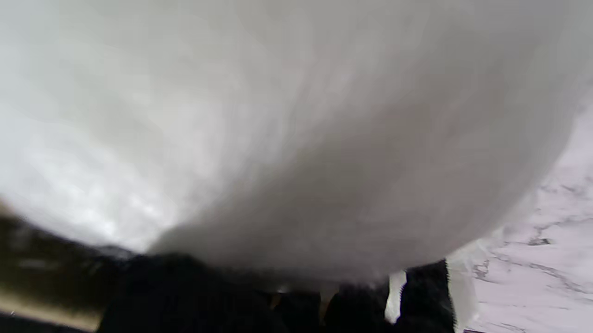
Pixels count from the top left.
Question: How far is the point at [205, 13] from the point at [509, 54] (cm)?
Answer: Approx. 9.2cm

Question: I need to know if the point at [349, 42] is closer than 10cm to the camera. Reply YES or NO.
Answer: YES

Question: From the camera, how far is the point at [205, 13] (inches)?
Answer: Approx. 2.9in

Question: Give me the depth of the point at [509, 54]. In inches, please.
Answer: Approx. 3.0in

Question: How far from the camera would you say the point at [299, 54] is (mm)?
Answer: Approx. 78mm

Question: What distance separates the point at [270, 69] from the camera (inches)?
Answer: Approx. 3.1in

